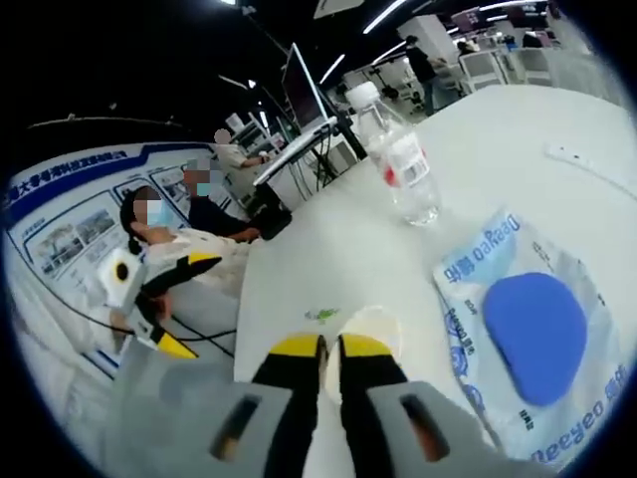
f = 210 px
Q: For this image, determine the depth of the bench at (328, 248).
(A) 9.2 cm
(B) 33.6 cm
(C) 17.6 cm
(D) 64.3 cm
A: (B)
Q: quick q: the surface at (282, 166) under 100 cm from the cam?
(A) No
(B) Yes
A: (B)
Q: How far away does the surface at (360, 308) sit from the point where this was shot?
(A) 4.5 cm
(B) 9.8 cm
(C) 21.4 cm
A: (C)
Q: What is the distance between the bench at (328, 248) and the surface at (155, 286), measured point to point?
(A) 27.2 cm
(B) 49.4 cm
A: (A)
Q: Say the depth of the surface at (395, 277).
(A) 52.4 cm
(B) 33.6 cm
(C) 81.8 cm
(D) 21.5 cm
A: (D)
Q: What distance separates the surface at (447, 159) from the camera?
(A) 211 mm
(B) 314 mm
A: (B)
